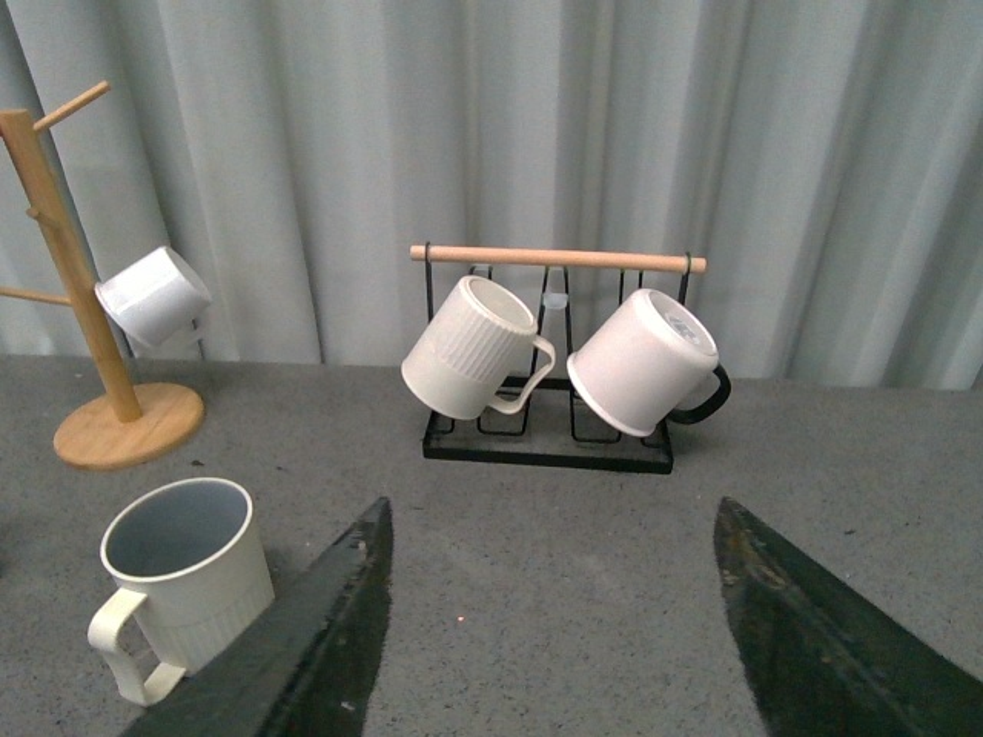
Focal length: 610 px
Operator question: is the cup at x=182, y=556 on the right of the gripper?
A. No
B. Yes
A. No

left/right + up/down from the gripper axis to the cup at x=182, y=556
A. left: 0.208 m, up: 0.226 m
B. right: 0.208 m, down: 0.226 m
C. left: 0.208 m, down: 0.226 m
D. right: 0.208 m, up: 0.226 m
C. left: 0.208 m, down: 0.226 m

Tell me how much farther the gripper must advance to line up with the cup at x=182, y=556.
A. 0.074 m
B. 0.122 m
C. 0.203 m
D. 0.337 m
C. 0.203 m

